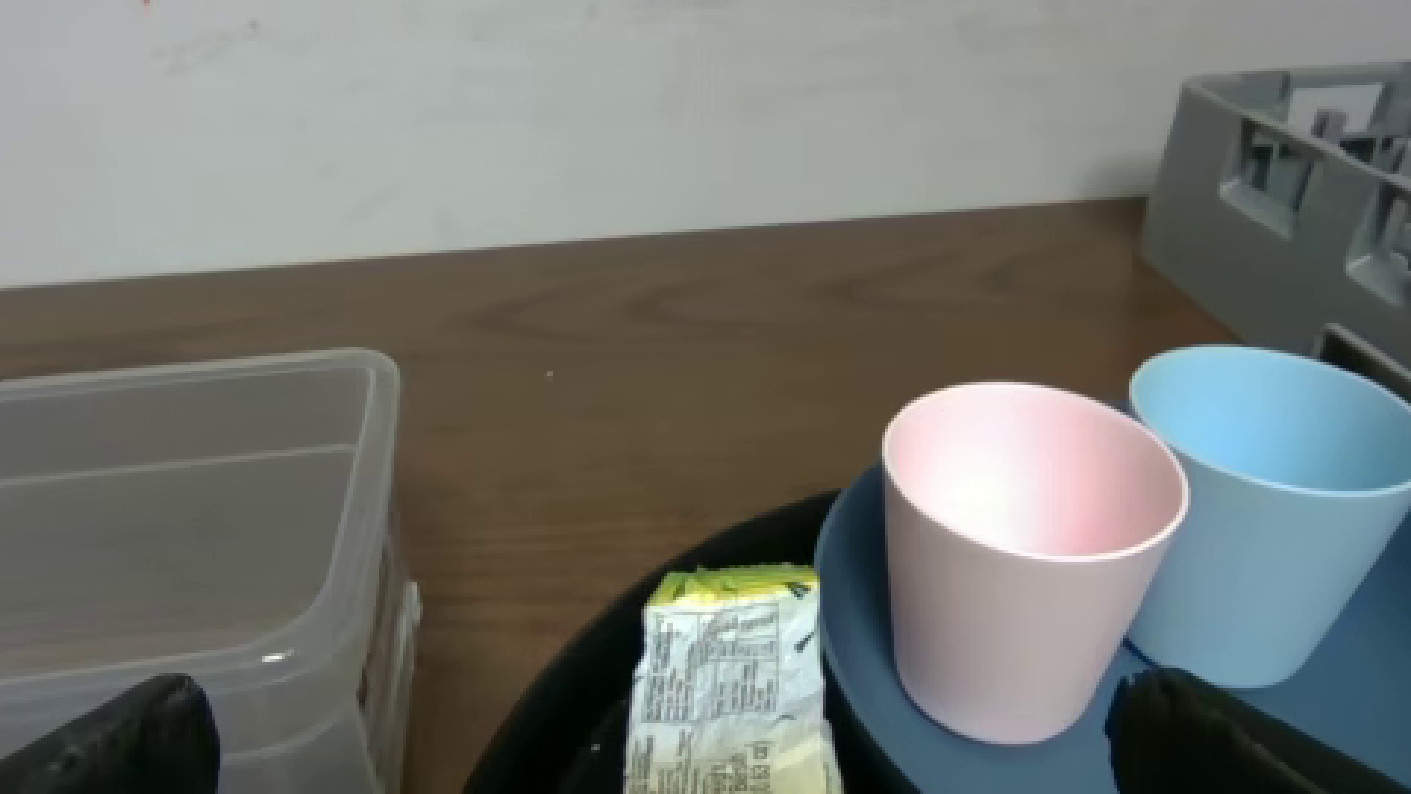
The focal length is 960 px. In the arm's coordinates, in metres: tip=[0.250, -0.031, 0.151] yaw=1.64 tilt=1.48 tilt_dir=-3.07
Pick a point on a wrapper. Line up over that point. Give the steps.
Wrapper: at (730, 733)
Spot straight below the gripper: below the picture
Gap right in the picture ≈ 0.013 m
Gap up in the picture ≈ 0.091 m
Picture right, in the arm's axes = (cos(yaw), sin(yaw)) = (cos(1.64), sin(1.64)) = (-0.069, 0.998)
Picture up, in the arm's axes = (-sin(yaw), cos(yaw)) = (-0.998, -0.069)
Move = gap right * picture right + gap up * picture up = 0.013 * (-0.069, 0.998) + 0.091 * (-0.998, -0.069) = (-0.092, 0.007) m
Target = tip + move = (0.250, -0.031) + (-0.092, 0.007) = (0.158, -0.024) m
Distance to move = sqrt((-0.092)^2 + 0.007^2) = 0.092 m
Lined up before moving (within 0.02 m)? 0.092 >= 0.02, so no
